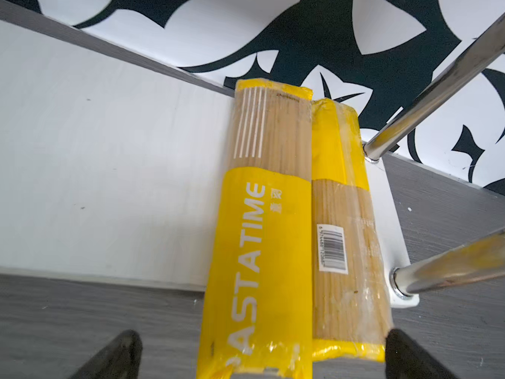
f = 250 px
The picture puts the yellow pasta package at pixel (256, 332) at a depth of 157 millimetres.
